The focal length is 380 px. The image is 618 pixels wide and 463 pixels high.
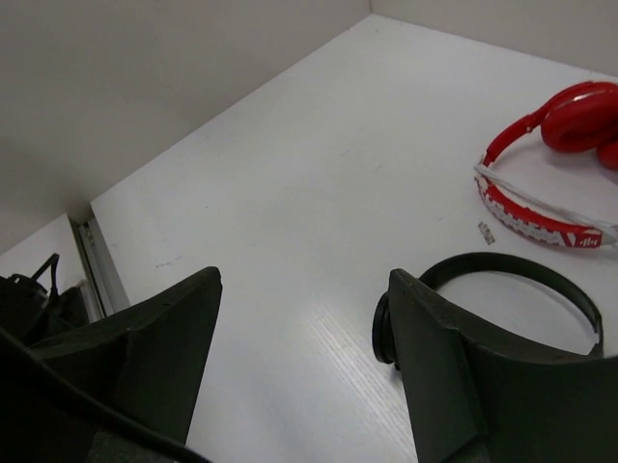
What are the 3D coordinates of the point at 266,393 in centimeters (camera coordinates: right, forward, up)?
(-5.2, 38.2, -16.6)

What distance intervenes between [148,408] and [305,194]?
1.511 ft

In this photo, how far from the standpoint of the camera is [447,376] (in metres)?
0.080

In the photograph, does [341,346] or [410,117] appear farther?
[410,117]

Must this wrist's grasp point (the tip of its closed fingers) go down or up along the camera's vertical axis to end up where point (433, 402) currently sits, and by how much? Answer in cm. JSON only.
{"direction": "down", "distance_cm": 2.3}

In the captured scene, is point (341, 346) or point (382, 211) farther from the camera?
point (382, 211)

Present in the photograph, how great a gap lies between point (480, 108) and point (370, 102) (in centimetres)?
17.2

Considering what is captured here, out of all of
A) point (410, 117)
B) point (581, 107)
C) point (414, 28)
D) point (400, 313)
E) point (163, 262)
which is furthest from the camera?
point (414, 28)

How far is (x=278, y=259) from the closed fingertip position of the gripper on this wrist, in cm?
33.4

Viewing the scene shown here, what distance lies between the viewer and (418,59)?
0.662 meters

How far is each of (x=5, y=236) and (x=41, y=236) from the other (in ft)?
0.170

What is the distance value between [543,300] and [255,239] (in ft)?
1.119

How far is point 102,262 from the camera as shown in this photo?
1.935 feet

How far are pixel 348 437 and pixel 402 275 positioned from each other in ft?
0.865

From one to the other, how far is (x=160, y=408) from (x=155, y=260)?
49.1 centimetres

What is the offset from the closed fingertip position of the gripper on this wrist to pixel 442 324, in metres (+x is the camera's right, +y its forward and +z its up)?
(0.035, -0.061, -0.003)

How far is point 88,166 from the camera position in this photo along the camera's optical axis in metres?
0.643

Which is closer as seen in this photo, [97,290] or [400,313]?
[400,313]

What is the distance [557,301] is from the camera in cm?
35.4

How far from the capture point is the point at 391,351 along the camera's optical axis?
12.61 inches

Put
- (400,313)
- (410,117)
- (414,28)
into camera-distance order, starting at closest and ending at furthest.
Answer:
1. (400,313)
2. (410,117)
3. (414,28)

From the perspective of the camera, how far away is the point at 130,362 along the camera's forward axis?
0.255 feet

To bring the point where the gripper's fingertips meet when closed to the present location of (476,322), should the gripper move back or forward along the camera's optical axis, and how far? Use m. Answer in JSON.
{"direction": "back", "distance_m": 0.058}

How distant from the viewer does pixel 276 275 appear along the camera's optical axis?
46.7 centimetres

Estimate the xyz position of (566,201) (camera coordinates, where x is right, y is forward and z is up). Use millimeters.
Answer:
(275, 415, 31)

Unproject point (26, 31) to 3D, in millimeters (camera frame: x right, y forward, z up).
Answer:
(-388, 501, 264)

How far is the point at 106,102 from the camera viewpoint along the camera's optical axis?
1.979 feet
